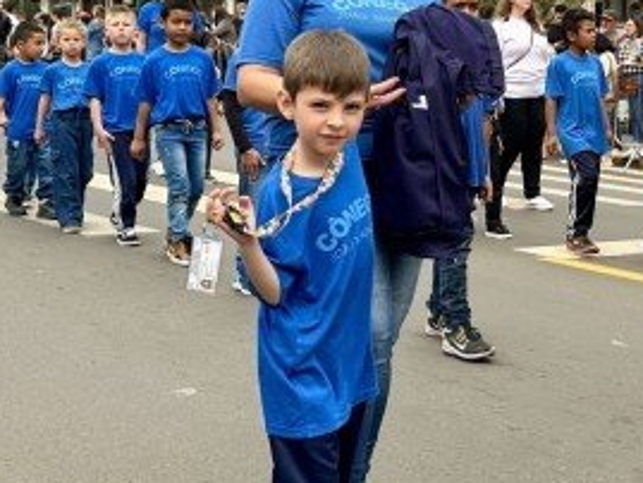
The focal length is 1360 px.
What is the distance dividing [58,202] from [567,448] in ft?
21.5

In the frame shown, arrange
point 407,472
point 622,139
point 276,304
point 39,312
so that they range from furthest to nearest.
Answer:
point 622,139, point 39,312, point 407,472, point 276,304

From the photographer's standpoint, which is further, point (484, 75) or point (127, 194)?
point (127, 194)

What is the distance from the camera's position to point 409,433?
5.24 meters

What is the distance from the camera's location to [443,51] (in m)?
3.59

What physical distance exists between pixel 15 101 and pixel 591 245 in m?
4.92

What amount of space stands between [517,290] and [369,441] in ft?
14.7

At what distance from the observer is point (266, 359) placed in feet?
11.0

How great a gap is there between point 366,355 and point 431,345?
3.28 m

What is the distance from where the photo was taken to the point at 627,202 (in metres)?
12.5

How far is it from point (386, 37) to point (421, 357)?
3.05 metres

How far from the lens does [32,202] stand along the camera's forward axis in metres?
11.8

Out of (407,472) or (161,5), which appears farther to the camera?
(161,5)

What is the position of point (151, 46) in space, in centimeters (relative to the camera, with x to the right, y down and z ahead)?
(-126, -148, 1058)

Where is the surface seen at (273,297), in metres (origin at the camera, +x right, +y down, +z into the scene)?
(-0.10, 0.13, 3.24)

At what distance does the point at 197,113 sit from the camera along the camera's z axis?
30.6 ft

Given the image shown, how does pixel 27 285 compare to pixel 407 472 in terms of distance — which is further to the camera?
pixel 27 285

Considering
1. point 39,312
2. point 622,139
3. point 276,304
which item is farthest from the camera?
point 622,139

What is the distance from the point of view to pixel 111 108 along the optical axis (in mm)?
10023

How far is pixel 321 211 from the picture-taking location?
3284 millimetres

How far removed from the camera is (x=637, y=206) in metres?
12.1

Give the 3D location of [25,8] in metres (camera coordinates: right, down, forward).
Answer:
(-10.77, -8.65, 52.32)

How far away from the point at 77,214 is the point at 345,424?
7642mm
